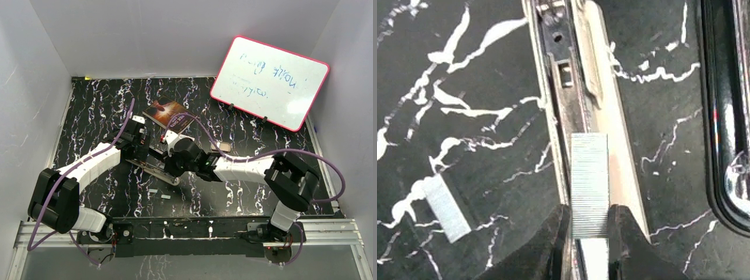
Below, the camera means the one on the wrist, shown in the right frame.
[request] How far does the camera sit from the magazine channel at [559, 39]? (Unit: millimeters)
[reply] 193 millimeters
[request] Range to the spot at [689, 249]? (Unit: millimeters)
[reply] 195 millimeters
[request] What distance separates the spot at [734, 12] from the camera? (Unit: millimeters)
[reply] 169 millimeters
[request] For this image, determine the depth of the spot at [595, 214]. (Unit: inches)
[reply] 5.8 inches
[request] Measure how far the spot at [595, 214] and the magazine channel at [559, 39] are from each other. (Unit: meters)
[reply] 0.081 meters
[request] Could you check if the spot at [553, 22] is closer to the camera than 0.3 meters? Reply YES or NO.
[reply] YES
